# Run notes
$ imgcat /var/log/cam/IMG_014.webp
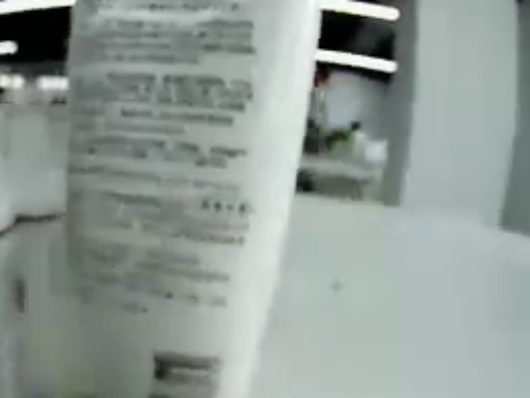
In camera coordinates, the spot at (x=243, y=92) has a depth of 0.069 m.
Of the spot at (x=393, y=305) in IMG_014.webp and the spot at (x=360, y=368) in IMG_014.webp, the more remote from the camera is the spot at (x=393, y=305) in IMG_014.webp.
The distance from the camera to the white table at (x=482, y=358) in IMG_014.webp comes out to 0.264 m.
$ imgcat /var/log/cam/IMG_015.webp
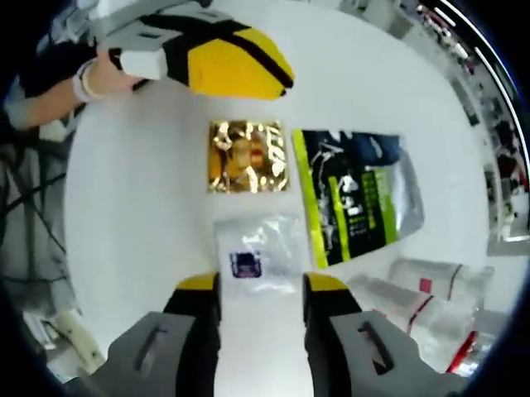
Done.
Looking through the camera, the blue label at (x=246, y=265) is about 0.128 m away.
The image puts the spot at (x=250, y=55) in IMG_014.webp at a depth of 0.068 m.
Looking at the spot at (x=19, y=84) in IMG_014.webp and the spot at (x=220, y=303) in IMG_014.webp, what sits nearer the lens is the spot at (x=220, y=303) in IMG_014.webp.
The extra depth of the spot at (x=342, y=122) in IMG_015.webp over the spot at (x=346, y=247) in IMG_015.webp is 0.022 m.
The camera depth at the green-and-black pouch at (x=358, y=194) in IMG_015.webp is 0.143 m.
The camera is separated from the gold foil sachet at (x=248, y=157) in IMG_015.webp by 0.139 m.
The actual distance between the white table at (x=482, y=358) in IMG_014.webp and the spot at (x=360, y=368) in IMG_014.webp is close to 0.106 m.
